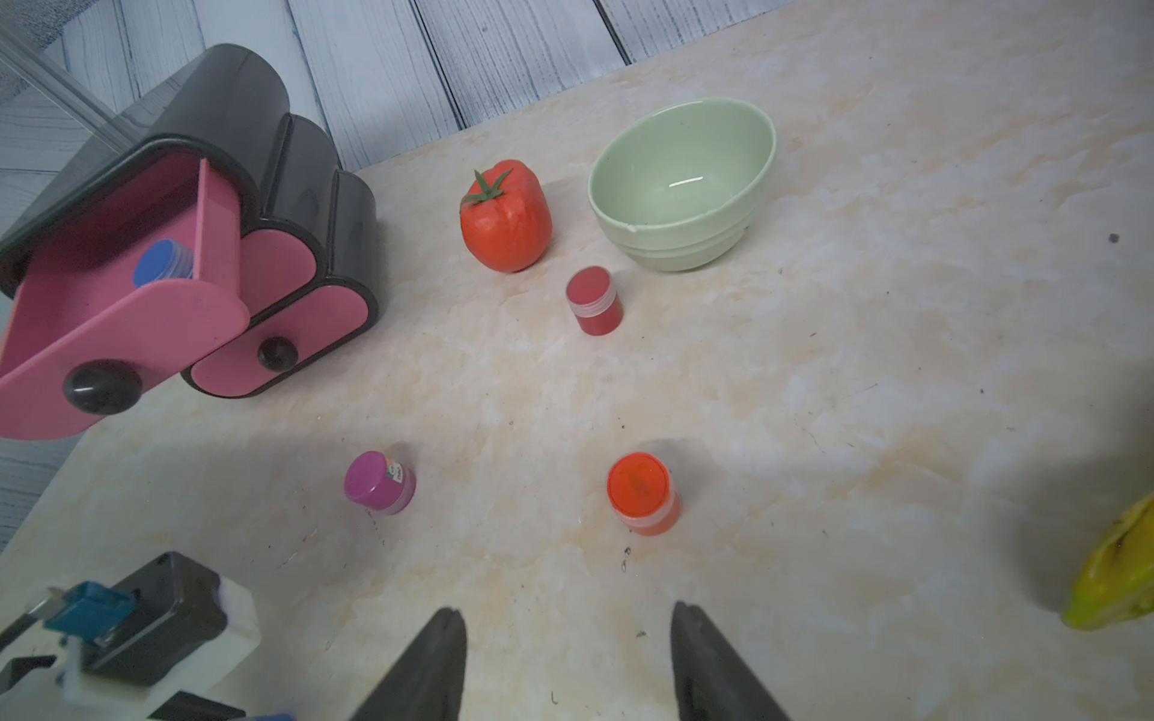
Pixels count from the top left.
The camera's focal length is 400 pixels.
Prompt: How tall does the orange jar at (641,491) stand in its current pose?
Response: The orange jar at (641,491) stands 33 mm high.

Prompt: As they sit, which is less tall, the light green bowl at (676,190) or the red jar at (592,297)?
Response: Of the light green bowl at (676,190) and the red jar at (592,297), the red jar is less tall.

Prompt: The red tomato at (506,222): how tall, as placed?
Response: The red tomato at (506,222) rises 61 mm from the table.

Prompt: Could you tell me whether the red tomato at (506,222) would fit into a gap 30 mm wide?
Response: No

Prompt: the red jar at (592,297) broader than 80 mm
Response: No

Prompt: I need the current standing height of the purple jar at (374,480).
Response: The purple jar at (374,480) stands 34 mm high.

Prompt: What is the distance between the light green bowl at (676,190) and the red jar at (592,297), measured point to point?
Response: The distance of the light green bowl at (676,190) from the red jar at (592,297) is about 109 mm.

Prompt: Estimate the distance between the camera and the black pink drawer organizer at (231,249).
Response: The black pink drawer organizer at (231,249) appears at a camera distance of 253 mm.

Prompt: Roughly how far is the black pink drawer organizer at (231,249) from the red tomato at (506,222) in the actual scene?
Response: The Euclidean distance from the black pink drawer organizer at (231,249) to the red tomato at (506,222) measures 175 mm.

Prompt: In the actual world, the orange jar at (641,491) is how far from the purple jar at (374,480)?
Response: Between the orange jar at (641,491) and the purple jar at (374,480), the distance is 168 mm.

